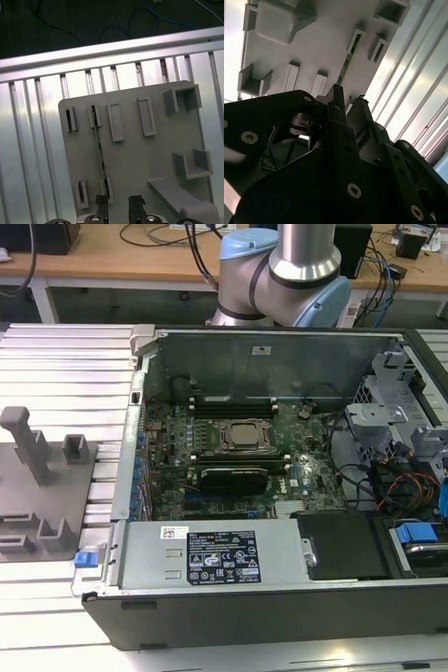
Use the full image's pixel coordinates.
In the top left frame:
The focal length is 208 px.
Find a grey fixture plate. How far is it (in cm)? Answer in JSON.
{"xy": [148, 159], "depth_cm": 31.5}
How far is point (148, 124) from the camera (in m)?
0.307
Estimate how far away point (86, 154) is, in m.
0.313
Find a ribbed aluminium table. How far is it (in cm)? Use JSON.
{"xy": [2, 169], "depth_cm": 31.6}
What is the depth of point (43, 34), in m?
1.149
